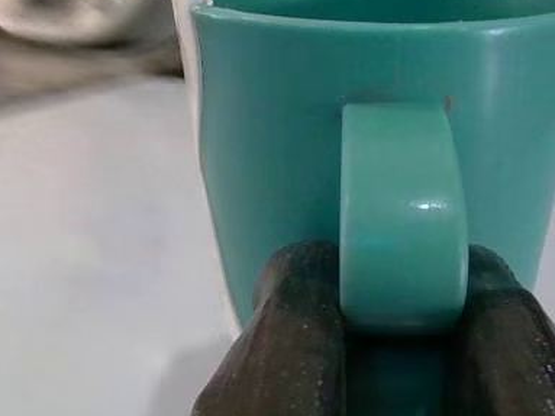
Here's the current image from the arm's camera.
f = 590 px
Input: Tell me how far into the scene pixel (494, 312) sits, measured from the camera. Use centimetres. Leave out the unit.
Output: 6.8
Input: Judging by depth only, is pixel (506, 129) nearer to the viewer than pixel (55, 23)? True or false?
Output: true
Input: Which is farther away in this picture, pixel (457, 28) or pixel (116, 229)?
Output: pixel (116, 229)
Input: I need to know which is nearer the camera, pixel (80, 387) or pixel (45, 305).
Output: pixel (80, 387)
